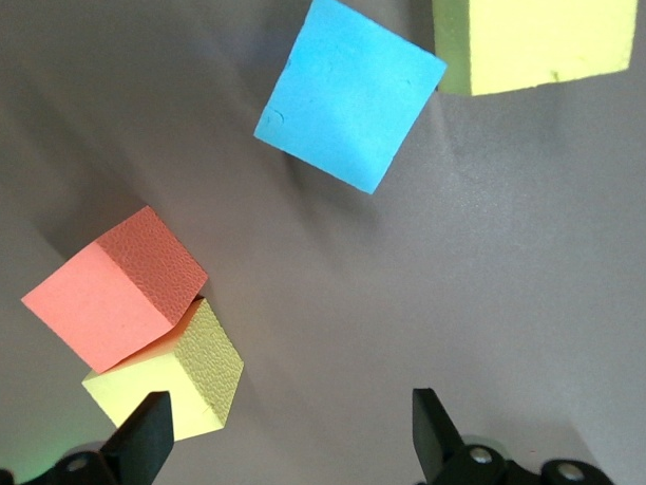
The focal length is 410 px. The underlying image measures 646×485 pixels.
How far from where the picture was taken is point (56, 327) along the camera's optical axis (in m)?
0.218

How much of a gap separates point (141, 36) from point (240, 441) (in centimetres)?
28.8

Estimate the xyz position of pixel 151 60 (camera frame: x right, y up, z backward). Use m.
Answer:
(-0.093, 0.098, -0.219)

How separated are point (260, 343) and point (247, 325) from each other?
16 mm

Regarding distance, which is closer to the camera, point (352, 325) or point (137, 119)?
point (137, 119)

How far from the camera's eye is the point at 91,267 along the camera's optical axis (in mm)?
203

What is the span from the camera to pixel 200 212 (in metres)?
0.251

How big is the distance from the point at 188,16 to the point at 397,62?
11.9cm

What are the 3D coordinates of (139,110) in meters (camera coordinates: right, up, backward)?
(-0.104, 0.075, -0.229)

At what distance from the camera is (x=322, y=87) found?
0.547 feet

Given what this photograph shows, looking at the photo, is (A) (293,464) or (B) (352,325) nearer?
(B) (352,325)

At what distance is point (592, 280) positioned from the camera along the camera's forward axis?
0.837 ft

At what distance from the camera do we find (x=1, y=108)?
0.762 ft

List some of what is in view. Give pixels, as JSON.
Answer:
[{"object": "yellow block", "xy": [166, 387]}]

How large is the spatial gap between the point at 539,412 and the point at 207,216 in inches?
10.73

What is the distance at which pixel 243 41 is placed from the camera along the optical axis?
214 mm

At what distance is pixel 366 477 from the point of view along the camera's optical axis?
328mm

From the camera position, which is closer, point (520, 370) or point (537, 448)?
point (520, 370)
